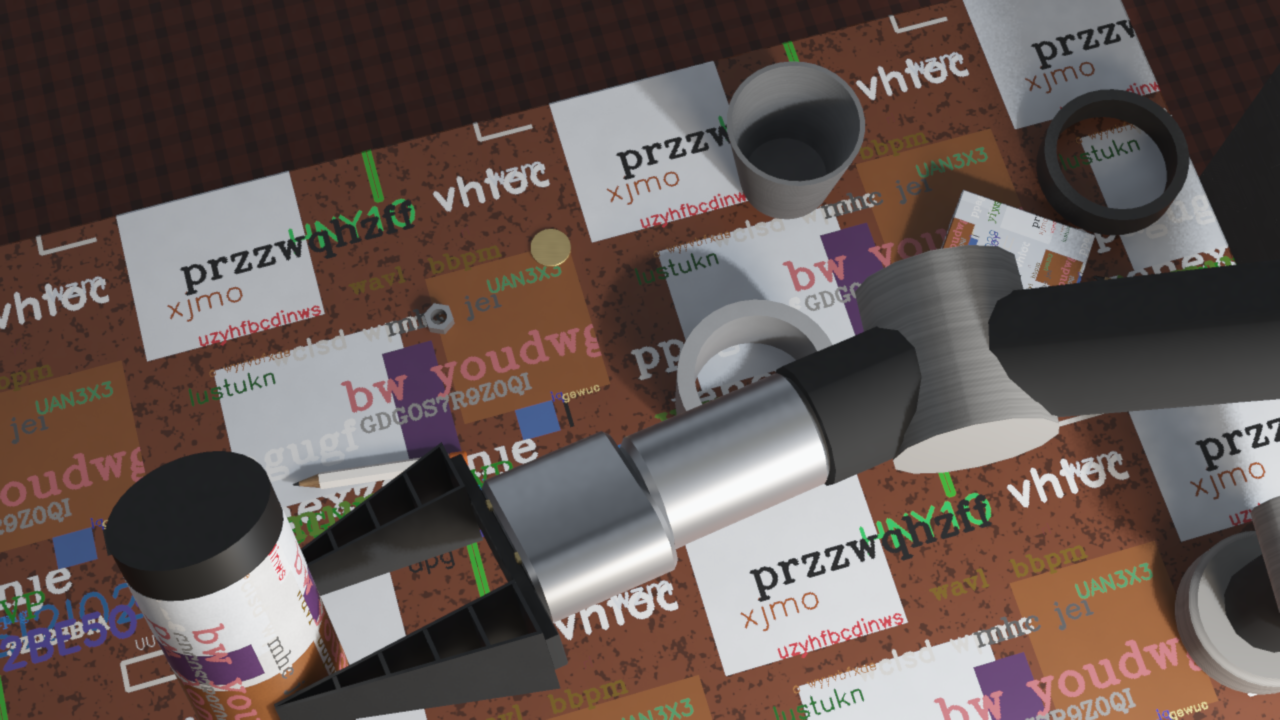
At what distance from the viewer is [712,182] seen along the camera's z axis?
3.728ft

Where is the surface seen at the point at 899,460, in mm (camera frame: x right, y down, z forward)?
(105, 41, 723)

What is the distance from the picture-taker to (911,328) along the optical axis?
2.332 feet

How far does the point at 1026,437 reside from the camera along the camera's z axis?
723mm

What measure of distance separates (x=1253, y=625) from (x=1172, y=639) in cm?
6.8

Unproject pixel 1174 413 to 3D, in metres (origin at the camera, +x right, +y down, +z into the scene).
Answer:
(0.326, 0.033, 1.087)

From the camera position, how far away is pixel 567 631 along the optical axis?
1.04m

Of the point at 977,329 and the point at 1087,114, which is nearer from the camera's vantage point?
the point at 977,329

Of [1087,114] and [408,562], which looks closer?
[408,562]

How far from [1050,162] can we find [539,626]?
1.944 feet

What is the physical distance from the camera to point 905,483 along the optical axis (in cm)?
107.1

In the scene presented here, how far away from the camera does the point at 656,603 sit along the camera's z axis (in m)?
1.05

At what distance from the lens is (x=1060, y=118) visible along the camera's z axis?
1.13 meters

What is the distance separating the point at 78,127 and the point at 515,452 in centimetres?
103.9

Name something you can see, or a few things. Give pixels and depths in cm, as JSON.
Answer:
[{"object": "cup", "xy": [793, 136], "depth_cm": 114.0}]

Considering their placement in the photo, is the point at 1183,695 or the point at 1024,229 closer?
the point at 1183,695

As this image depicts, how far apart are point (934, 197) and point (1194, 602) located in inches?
11.76

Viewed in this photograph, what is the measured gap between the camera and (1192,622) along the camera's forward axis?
101.3 cm
